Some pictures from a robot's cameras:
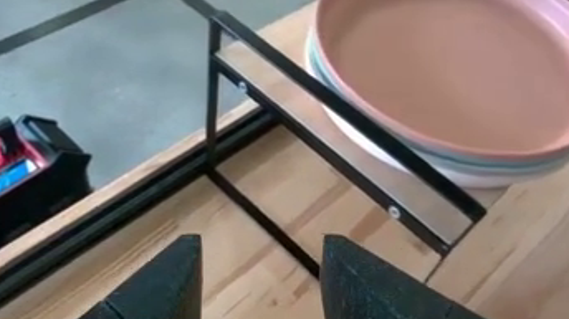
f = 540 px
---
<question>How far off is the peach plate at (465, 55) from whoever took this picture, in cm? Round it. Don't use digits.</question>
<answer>Thirty-eight centimetres.</answer>
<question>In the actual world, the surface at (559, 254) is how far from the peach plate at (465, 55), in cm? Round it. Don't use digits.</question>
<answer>Twenty-three centimetres.</answer>
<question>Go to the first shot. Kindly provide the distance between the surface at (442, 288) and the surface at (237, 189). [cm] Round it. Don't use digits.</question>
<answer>Nineteen centimetres.</answer>
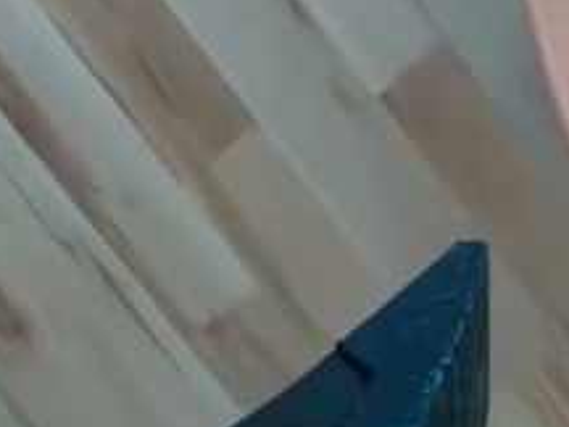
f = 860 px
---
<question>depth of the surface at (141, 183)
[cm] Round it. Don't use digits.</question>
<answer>Thirty-six centimetres.</answer>
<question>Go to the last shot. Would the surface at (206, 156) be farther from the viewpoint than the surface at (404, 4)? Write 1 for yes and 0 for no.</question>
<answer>1</answer>
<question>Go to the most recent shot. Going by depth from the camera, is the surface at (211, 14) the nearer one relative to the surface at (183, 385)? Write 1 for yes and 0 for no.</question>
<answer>1</answer>
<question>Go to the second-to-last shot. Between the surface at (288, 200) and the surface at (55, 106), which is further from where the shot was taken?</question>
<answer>The surface at (55, 106).</answer>
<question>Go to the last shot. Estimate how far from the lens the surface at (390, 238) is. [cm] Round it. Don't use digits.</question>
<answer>Thirty-three centimetres.</answer>
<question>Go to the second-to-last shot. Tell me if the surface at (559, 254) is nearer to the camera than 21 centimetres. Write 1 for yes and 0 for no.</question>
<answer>0</answer>
